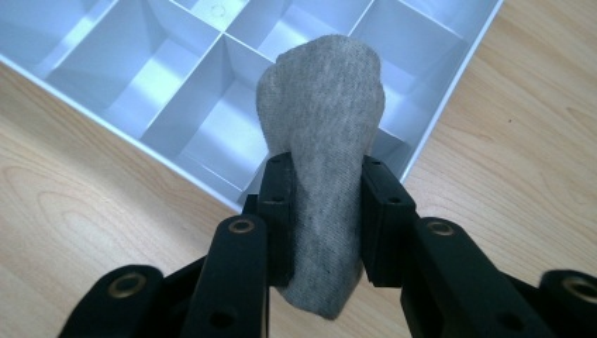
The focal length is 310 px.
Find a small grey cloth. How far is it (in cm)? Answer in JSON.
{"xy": [320, 90], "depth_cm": 9.2}
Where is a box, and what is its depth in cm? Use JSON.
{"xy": [156, 64], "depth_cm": 22.3}
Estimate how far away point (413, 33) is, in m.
0.20
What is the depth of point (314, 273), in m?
0.09
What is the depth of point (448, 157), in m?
0.23
